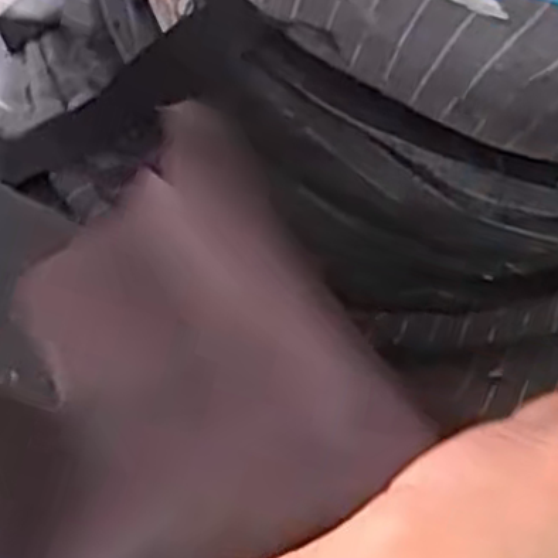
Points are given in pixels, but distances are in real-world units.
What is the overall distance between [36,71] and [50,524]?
0.893 ft

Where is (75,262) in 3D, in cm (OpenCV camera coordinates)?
(-6.2, -0.5, 31.3)

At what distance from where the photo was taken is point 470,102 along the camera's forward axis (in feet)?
1.044

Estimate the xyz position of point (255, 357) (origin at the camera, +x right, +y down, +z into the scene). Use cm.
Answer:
(-0.6, 2.0, 25.7)

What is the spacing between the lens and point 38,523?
0.246 m

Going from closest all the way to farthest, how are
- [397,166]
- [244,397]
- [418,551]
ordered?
1. [418,551]
2. [244,397]
3. [397,166]

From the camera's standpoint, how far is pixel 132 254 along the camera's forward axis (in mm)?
314

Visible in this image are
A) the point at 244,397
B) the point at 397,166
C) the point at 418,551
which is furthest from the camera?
the point at 397,166

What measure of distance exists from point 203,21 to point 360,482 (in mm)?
227

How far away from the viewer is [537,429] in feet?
0.716

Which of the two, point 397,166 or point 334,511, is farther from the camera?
point 397,166

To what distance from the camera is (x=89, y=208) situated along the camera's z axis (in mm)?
432

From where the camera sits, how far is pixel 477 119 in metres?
0.332

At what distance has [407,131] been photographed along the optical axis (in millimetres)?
371

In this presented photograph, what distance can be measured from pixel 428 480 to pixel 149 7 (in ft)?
0.936

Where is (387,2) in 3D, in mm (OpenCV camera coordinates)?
(30, -75, 279)

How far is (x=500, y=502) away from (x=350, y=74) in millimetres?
199

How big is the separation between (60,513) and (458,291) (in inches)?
8.55

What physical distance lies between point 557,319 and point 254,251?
181mm

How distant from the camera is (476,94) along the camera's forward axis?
1.012ft

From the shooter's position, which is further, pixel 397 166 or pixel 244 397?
pixel 397 166

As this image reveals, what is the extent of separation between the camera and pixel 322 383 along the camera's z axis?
247 millimetres
